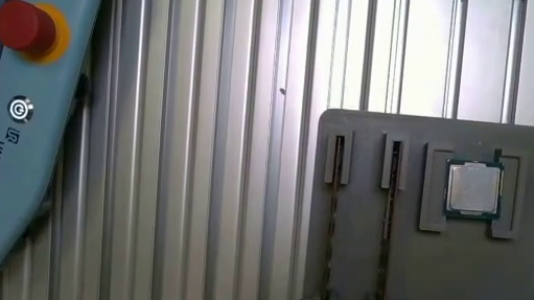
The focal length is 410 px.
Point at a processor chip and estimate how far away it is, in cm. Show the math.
Position in the image: (472, 189)
Edges: (471, 218), (476, 161)
Apparent size = √((476 − 471)² + (218 − 161)²) = 57 px
Physical size ≈ 3.6 cm
Distance = focal length × physical size / apparent size = 410 × 3.6 / 57 = 25.9 cm
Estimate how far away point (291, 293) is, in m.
0.29
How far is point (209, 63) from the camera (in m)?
0.29
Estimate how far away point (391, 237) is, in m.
0.28
